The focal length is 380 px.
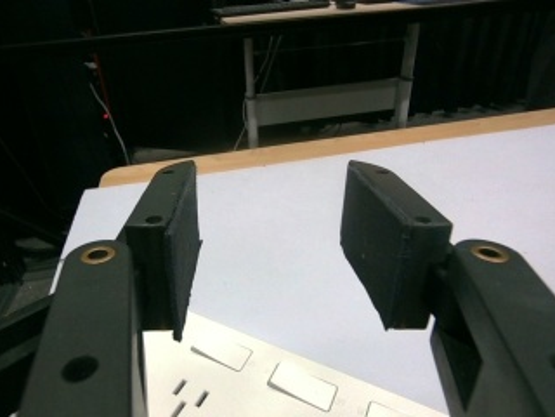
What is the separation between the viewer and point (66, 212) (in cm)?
135.8

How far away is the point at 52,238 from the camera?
118.9 cm

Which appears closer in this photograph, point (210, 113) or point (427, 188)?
point (427, 188)

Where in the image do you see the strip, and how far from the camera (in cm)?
[269,386], 17.1 cm

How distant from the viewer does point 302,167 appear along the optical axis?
0.425 metres

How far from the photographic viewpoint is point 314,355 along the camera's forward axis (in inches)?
8.54

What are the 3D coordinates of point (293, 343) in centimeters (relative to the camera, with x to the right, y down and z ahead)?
(0.9, 7.9, 22.4)

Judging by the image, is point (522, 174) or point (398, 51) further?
point (398, 51)

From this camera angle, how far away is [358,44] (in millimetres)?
2222

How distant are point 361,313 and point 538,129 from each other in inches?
16.36

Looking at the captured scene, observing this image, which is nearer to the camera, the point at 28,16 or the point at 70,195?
the point at 28,16

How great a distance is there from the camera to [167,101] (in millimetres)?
2040

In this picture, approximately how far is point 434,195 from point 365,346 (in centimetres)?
19.5

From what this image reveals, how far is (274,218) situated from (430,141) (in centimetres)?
25.7

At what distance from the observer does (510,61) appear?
2.412 meters

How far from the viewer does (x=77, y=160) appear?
1344mm

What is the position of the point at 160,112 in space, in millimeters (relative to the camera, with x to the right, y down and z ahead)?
(-658, -540, 2063)

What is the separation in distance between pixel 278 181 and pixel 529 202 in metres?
0.229
